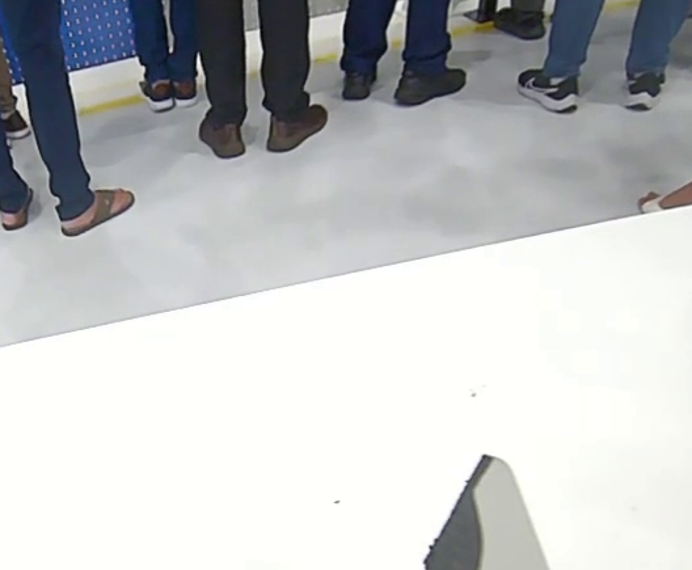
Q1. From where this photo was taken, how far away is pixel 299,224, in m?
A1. Looks like 1.868 m.

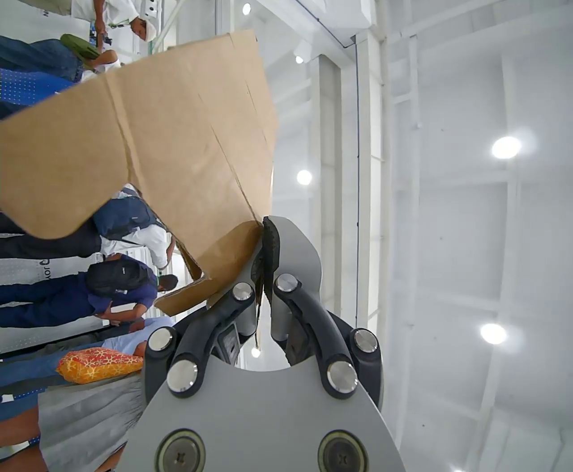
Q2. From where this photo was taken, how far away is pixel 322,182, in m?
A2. Looks like 3.732 m.

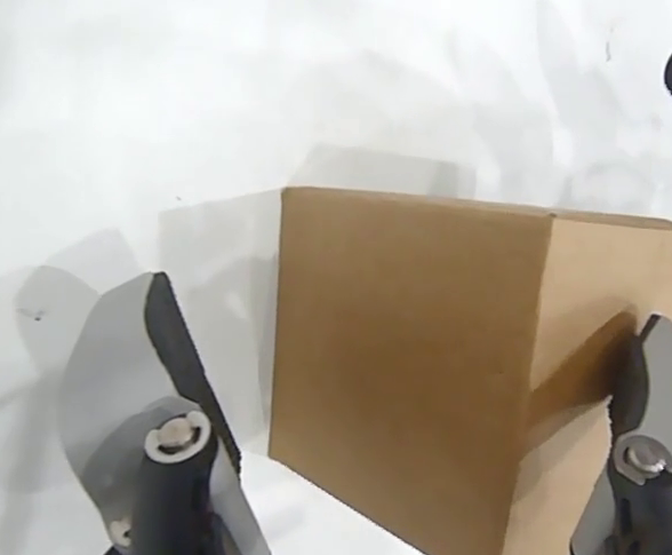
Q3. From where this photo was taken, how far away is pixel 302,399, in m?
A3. Looks like 0.154 m.

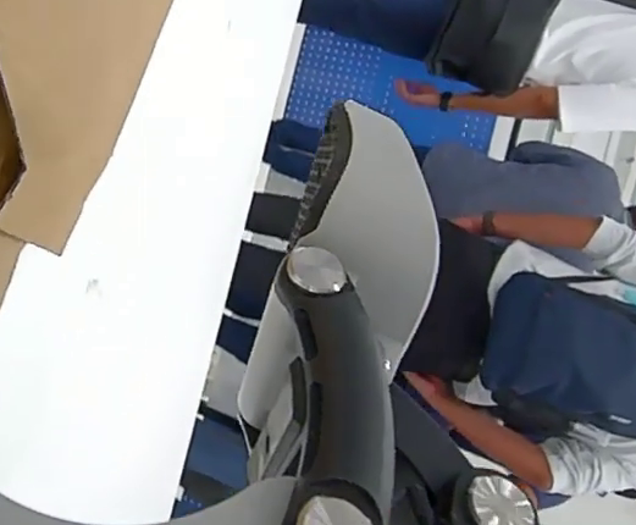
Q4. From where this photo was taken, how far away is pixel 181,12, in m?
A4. Looks like 0.243 m.

